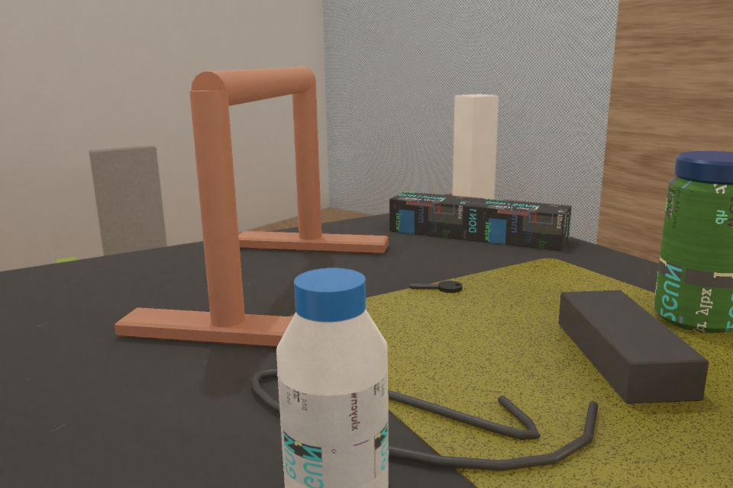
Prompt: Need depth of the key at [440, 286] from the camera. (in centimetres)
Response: 53.0 cm

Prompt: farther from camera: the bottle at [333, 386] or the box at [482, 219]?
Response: the box

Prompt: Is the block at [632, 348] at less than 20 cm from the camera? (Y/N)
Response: N

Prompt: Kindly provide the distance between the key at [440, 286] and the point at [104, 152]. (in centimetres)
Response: 245.4 cm

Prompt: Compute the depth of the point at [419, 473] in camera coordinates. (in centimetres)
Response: 29.9 cm

